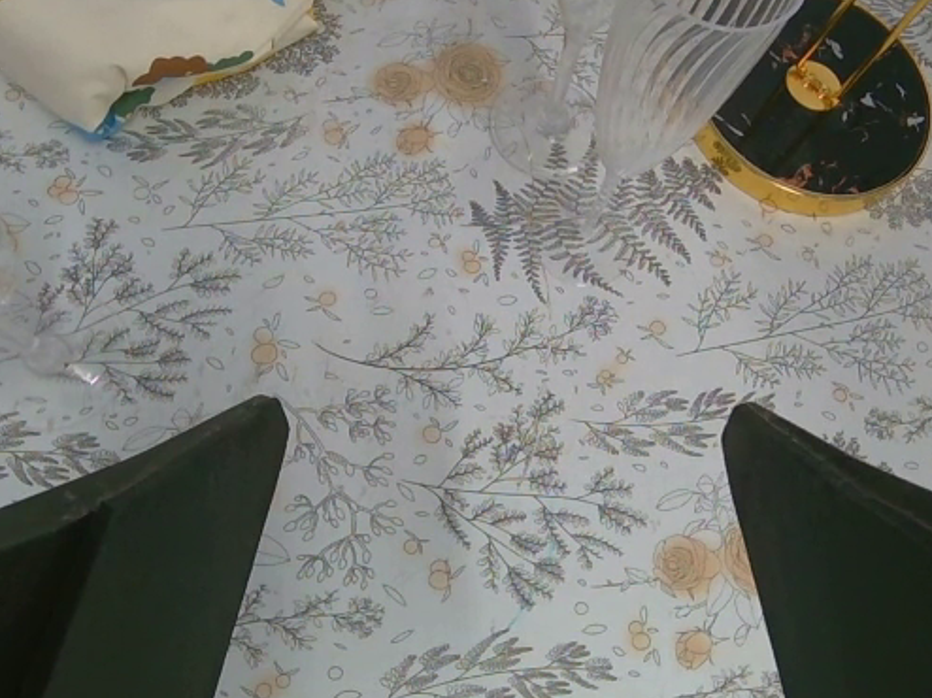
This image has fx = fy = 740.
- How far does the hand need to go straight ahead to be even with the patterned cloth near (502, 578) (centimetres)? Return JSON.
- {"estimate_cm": 5.0}
